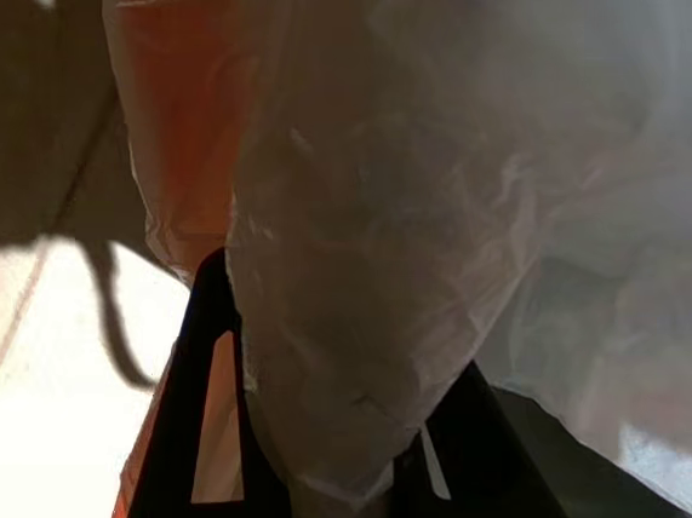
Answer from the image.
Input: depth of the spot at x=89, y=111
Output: Approximately 32.9 centimeters.
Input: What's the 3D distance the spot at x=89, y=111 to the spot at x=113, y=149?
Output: Approximately 1.9 centimeters.
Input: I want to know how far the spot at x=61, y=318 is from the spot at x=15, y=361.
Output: Approximately 3.1 centimeters.
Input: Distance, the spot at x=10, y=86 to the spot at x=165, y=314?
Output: Approximately 12.2 centimeters.
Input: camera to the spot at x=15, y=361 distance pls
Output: Approximately 35.2 centimeters.
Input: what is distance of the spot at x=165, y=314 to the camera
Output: Approximately 36.4 centimeters.
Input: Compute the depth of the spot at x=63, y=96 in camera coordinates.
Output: Approximately 32.4 centimeters.
